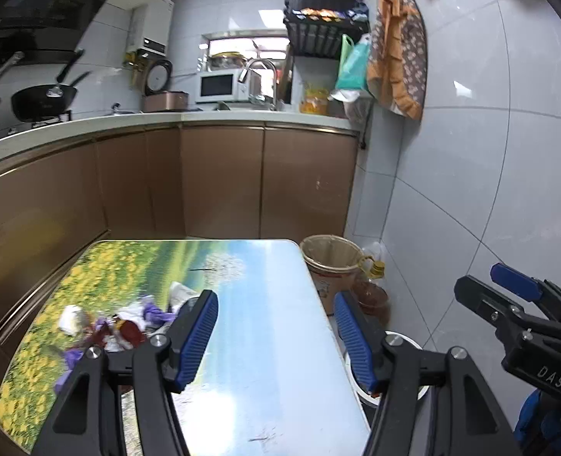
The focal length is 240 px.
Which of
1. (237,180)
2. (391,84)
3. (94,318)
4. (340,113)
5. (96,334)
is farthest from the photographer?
(340,113)

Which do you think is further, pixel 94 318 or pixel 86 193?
pixel 86 193

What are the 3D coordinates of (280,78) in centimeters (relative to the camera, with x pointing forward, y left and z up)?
(141.0, -0.4, 103.9)

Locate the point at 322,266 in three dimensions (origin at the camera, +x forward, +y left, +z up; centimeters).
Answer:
(85.6, -15.3, -14.0)

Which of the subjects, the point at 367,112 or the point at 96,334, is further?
the point at 367,112

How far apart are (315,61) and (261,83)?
421 millimetres

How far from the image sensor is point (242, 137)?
3.573ft

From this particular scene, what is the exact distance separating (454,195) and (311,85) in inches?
50.19

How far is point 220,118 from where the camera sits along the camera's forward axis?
1051 millimetres

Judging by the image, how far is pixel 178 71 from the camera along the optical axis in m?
1.399

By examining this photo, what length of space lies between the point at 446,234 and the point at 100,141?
3.532ft

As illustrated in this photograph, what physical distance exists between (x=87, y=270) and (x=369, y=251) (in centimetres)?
104.9

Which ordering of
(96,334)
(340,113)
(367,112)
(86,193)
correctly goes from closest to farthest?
(96,334)
(86,193)
(367,112)
(340,113)

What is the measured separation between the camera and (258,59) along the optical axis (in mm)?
1235

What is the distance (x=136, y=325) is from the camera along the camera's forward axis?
0.268m

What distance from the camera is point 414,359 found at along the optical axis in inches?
2.48

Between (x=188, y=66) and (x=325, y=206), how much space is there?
1.465 m

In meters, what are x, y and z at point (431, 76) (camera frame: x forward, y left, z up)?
(0.555, -0.510, 0.511)

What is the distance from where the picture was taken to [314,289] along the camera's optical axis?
455 mm

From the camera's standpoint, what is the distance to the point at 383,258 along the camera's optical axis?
990 mm

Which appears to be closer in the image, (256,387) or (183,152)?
(256,387)

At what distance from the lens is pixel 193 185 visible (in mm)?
1214

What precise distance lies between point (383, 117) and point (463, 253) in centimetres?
63.1
